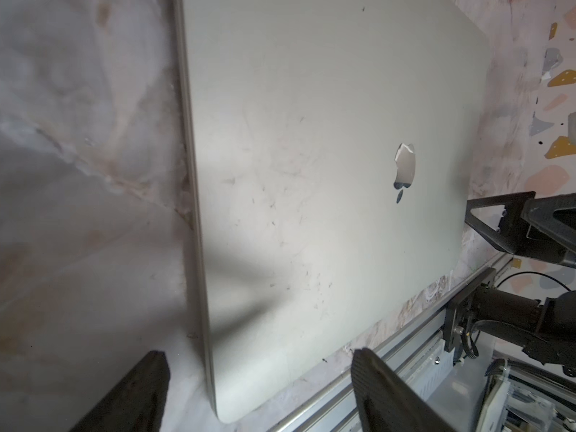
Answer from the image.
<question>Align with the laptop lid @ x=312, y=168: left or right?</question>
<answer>Right.</answer>
